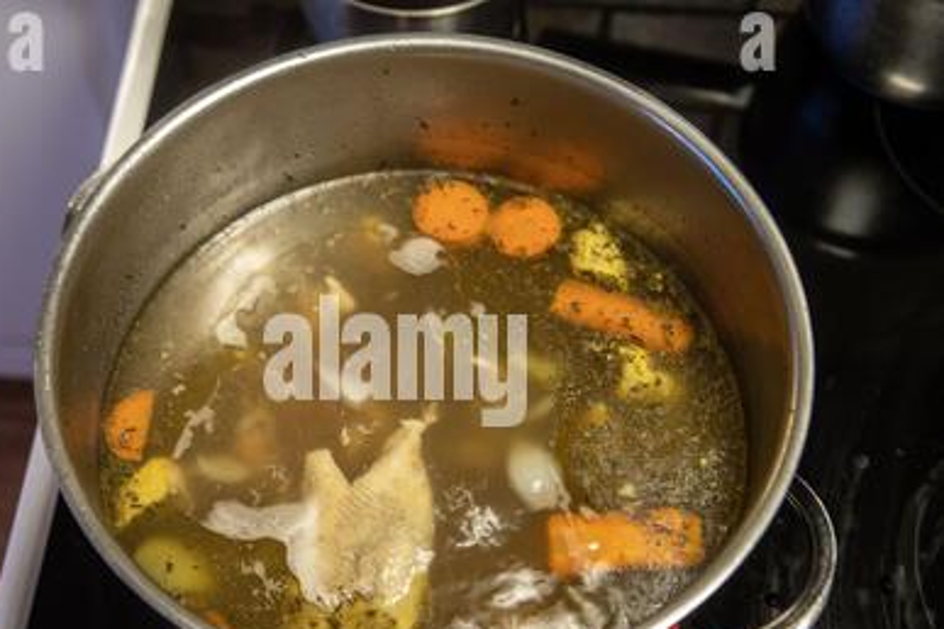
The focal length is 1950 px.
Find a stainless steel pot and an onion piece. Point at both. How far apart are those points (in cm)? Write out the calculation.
Stainless steel pot: pixel (440, 130), depth ≈ 78.3 cm
Onion piece: pixel (535, 476), depth ≈ 72.4 cm
Offset in the image plane ≈ 14.1 cm
Depth offset = 78.3 − 72.4 = 5.9 cm
Straight-line distance = √(offset in the image plane² + depth offset²) = √(14.1² + 5.9²) = 15.3 cm
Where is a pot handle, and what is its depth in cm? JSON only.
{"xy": [796, 610], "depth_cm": 66.4}
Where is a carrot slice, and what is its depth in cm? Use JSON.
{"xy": [623, 542], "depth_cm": 70.9}
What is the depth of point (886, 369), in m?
0.750
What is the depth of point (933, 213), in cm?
78.5
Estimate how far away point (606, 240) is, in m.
0.787
